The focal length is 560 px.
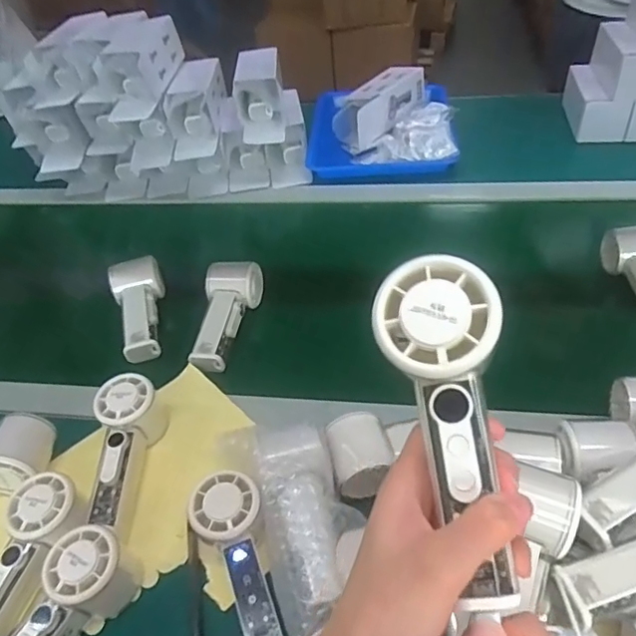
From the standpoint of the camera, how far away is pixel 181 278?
1.13 metres

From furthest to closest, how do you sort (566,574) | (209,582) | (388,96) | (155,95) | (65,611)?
(388,96)
(155,95)
(209,582)
(65,611)
(566,574)

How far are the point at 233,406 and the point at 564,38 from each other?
1127mm

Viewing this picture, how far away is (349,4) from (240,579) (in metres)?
2.54

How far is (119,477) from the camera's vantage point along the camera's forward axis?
49.9 centimetres

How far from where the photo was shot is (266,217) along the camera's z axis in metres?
1.05

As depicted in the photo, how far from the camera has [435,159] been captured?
91.1cm

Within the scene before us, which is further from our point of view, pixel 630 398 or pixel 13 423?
pixel 13 423

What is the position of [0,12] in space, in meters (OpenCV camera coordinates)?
(-0.676, -0.651, 1.187)

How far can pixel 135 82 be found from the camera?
0.85 metres

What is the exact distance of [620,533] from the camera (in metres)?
0.40

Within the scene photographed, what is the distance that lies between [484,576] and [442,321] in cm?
11.0

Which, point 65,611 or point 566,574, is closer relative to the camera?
point 566,574

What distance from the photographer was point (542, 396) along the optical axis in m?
1.18

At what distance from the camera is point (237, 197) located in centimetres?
94.1

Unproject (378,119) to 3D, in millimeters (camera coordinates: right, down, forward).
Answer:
(106, -350, 979)

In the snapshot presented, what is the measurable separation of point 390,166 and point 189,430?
57.7cm

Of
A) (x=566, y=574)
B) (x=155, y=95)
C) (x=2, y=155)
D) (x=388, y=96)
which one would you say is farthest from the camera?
(x=2, y=155)

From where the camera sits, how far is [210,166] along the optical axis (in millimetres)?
966

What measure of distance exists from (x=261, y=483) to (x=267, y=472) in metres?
0.01

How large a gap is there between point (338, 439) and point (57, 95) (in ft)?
2.62

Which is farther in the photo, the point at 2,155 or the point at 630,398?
the point at 2,155

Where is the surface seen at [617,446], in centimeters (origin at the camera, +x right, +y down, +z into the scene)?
(24.6, 10.5, 45.8)
